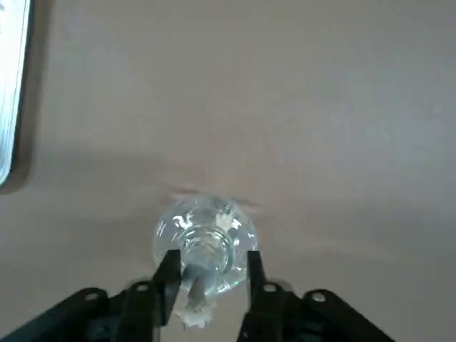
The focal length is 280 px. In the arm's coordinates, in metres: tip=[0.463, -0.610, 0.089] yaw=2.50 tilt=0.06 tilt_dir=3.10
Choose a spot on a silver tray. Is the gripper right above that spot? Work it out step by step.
Silver tray: at (11, 53)
Spot straight below the gripper: (215, 245)
Gap right in the image: about -0.166 m
Gap up in the image: about 0.145 m
Image right, in the arm's axes = (cos(yaw), sin(yaw)) = (cos(2.50), sin(2.50)) = (-0.801, 0.598)
Image up, in the arm's axes = (-sin(yaw), cos(yaw)) = (-0.598, -0.801)
Move = gap right * image right + gap up * image up = -0.166 * (-0.801, 0.598) + 0.145 * (-0.598, -0.801) = (0.046, -0.215) m
Target = tip + move = (0.463, -0.610) + (0.046, -0.215) = (0.509, -0.825) m
Length of the move = sqrt(0.046^2 + (-0.215)^2) = 0.220 m
Lined up (within 0.02 m)? 0.220 >= 0.02, so no
